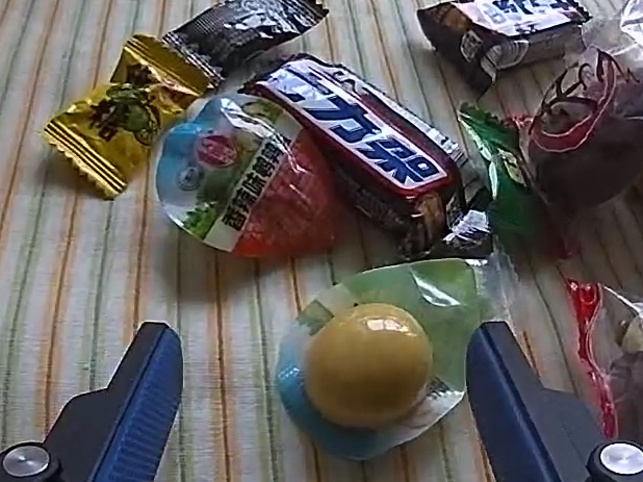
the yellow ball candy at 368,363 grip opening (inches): 1
